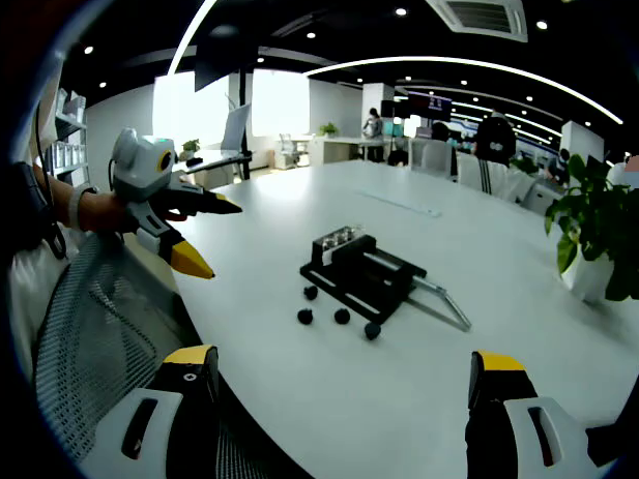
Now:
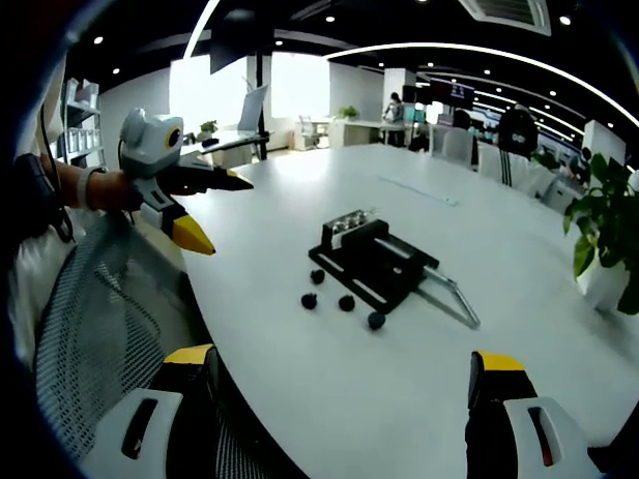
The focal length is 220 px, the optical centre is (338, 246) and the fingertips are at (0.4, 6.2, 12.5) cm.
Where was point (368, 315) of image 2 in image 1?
[364, 326]
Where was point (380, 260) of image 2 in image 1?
[370, 273]
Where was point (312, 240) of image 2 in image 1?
[302, 258]
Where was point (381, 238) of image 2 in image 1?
[370, 252]
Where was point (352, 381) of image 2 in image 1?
[354, 389]
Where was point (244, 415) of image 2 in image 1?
[244, 420]
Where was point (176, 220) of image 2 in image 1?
[174, 246]
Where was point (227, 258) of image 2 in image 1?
[219, 278]
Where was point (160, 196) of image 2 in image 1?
[155, 221]
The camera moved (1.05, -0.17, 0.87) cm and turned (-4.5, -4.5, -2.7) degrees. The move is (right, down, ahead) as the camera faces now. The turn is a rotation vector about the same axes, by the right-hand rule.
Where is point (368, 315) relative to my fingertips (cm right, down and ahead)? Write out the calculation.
Match in image 1: (364, 326)
Lens distortion: small
With the camera's turn undone = (364, 326) rotated by (4.5, 4.5, 2.7) degrees = (377, 309)
Disparity in x = 377 − 368 = 9 px, too small to triangulate
Depth ≈ 24.1 cm
Right of the camera ≈ 3.5 cm
Down from the camera ≈ 7.9 cm
Offset = (right, down, depth) − fingertips = (3.5, 7.9, 24.1) − (0.4, 6.2, 12.5) = (3.1, 1.7, 11.6) cm
Would closing now pinch that exact spot? no
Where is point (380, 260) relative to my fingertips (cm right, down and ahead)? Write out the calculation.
Match in image 1: (370, 273)
Lens distortion: small
With the camera's turn undone = (370, 273) rotated by (4.5, 4.5, 2.7) degrees = (387, 258)
Disparity in x = 387 − 380 = 7 px, too small to triangulate
Depth ≈ 28.5 cm
Right of the camera = (x − centre x) × depth / focal length = (380 − 338) × 28.5 / 220 = 5.4 cm
Down from the camera = (y − centre y) × depth / focal length = (260 − 246) × 28.5 / 220 = 1.8 cm
Offset = (right, down, depth) − fingertips = (5.4, 1.8, 28.5) − (0.4, 6.2, 12.5) = (5.0, -4.4, 16.0) cm
Would closing now pinch that exact spot? no
